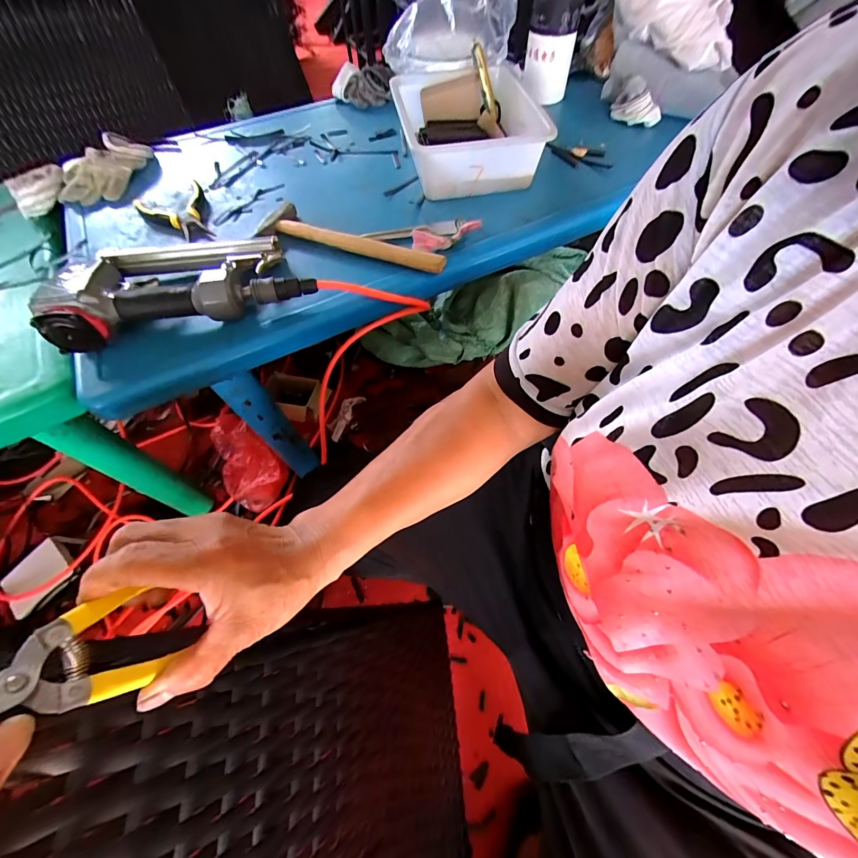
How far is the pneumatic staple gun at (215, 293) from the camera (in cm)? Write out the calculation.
Edge pixels: (47, 338), (315, 279)
Actual size across the view ≈ 33.4 cm
Apparent size = √((315 - 47)² + (338 - 279)²) = 274 px
Focal length ≈ 370 px
Depth = focal length · actual size / apparent size = 370 · 33.4 / 274 = 45.1 cm
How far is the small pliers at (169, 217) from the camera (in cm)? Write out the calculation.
Edge pixels: (138, 213), (204, 192)
Actual size across the view ≈ 10.4 cm
Apparent size = √((204 - 138)² + (213 - 192)²) = 69 px
Depth = focal length · actual size / apparent size = 370 · 10.4 / 69 = 55.8 cm
